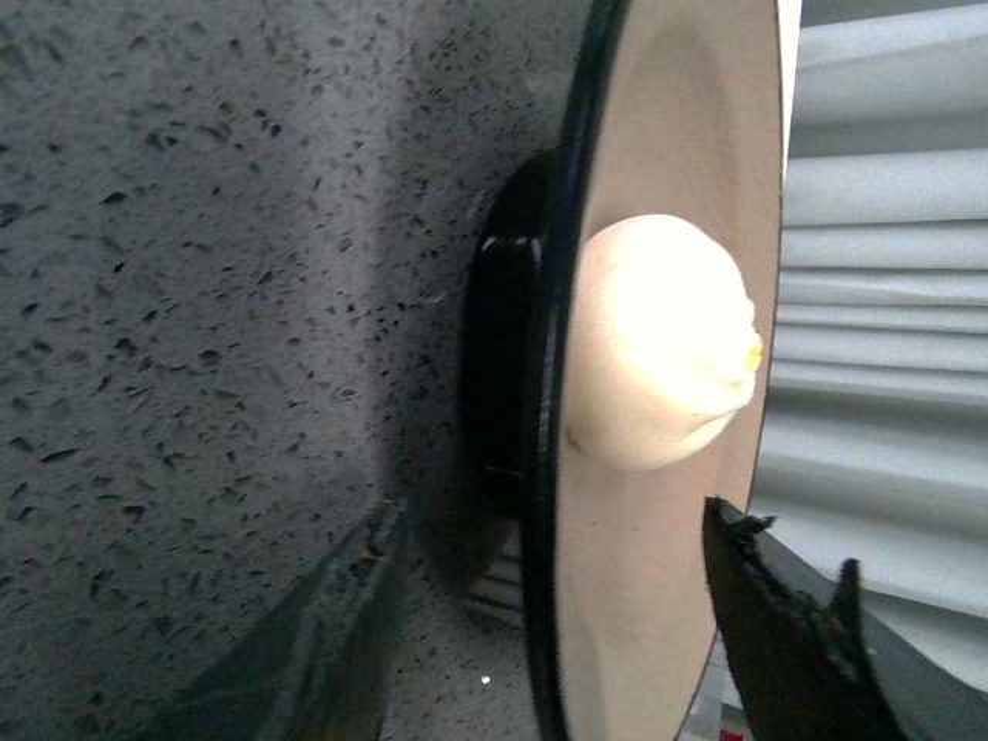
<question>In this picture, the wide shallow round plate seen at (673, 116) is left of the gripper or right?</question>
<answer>Right.</answer>
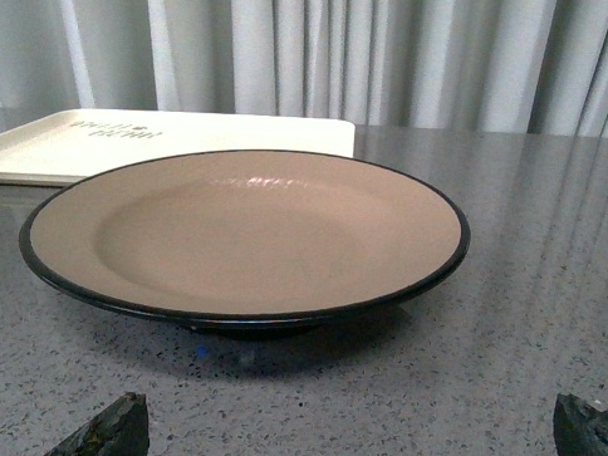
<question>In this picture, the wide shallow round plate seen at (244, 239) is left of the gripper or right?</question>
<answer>Left.</answer>
